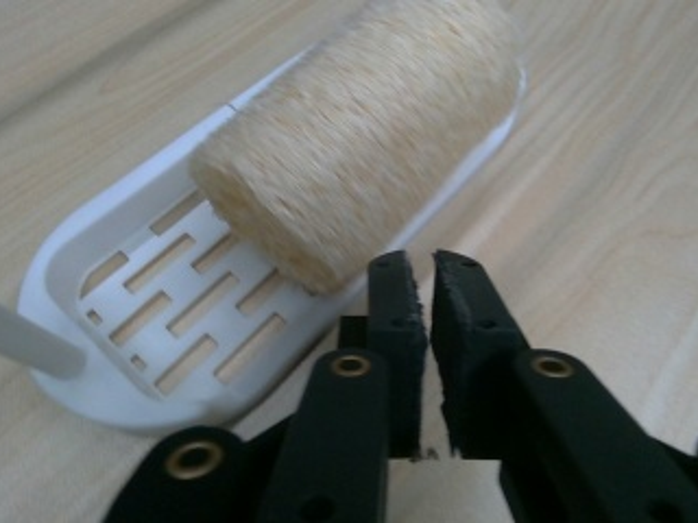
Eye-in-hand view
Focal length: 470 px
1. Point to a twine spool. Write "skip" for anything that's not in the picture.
(x=354, y=136)
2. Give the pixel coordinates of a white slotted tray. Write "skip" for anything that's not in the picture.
(x=97, y=251)
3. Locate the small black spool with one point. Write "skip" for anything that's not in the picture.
skip
